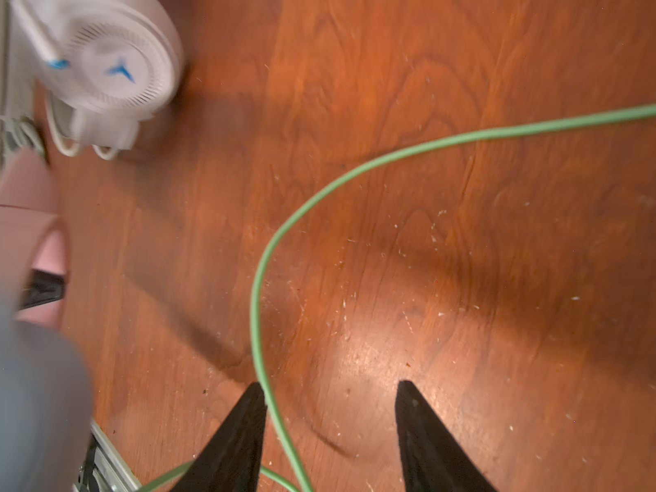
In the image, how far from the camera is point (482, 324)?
0.135 m

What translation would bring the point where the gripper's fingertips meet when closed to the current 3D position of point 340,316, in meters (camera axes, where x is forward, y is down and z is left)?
(0.080, -0.007, -0.008)

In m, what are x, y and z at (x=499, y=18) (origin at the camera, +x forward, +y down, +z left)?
(0.127, -0.100, -0.081)

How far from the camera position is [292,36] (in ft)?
0.613

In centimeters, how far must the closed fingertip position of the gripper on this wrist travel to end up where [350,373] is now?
8.2

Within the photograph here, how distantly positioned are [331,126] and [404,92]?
0.047m

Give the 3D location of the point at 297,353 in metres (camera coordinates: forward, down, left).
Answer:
(0.193, 0.069, 0.022)

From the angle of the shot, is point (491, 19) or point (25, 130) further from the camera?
point (25, 130)

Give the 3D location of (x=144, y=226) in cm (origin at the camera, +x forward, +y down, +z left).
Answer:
(28.8, -1.9, 19.0)

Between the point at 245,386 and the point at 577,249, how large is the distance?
0.223 meters

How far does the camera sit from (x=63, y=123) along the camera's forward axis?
28.0cm

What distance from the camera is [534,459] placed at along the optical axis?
12.7 centimetres

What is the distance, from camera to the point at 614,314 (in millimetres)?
111

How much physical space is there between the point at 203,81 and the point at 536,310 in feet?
0.910

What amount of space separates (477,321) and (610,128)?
0.093 meters

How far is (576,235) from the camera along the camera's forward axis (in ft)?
0.382

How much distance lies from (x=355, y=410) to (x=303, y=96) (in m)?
0.191

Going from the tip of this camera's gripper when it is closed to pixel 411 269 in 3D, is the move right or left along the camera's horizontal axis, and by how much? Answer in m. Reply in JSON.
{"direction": "right", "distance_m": 0.046}

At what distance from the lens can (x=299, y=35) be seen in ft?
0.603

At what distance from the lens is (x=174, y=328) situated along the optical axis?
0.265m

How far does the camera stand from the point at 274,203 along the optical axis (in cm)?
19.9

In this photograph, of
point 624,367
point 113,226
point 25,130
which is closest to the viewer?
point 624,367

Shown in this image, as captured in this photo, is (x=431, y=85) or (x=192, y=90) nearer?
(x=431, y=85)

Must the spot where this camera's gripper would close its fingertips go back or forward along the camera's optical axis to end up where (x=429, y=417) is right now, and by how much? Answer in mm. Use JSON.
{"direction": "back", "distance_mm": 20}

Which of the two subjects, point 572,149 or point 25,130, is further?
point 25,130

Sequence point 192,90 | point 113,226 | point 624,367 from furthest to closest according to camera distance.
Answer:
point 113,226 → point 192,90 → point 624,367

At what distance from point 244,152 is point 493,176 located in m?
0.168
